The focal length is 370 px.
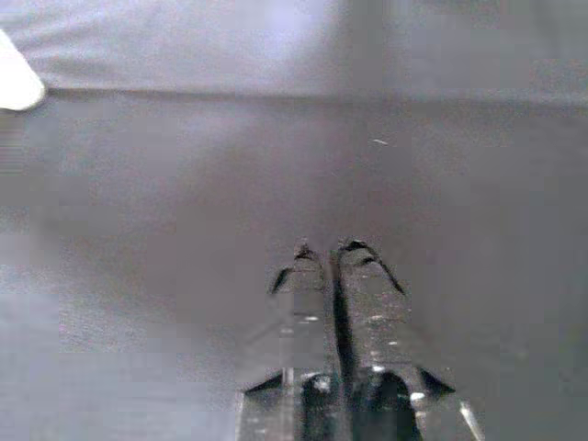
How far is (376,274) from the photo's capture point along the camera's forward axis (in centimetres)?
7.4

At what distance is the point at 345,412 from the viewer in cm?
6.4

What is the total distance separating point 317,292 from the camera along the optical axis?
7.1 cm

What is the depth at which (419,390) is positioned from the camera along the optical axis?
0.06 meters

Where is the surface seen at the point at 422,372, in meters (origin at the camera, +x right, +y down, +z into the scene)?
(0.020, 0.025, 0.057)

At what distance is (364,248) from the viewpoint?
86 millimetres

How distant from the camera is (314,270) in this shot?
0.08 meters

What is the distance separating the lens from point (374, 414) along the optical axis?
6.1 centimetres

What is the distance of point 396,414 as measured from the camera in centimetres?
5.7

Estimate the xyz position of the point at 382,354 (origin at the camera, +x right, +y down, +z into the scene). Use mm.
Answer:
(14, 23, 60)

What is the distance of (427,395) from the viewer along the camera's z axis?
0.182 feet
